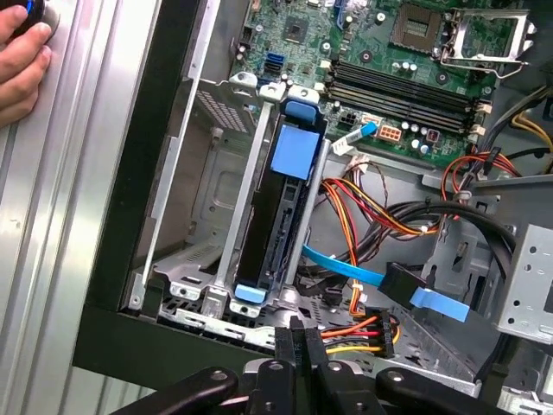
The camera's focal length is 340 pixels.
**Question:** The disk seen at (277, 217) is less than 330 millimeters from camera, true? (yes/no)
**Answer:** yes

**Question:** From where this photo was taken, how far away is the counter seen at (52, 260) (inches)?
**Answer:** Its depth is about 14.1 inches.

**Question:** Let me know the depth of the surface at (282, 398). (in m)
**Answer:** Looks like 0.092 meters.

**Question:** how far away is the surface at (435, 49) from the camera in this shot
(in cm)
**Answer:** Its depth is about 32.0 centimeters.

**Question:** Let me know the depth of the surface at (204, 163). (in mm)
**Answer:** Somewhere near 335 millimeters.

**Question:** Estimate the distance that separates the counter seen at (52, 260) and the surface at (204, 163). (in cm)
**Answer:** About 19.4 centimeters apart.

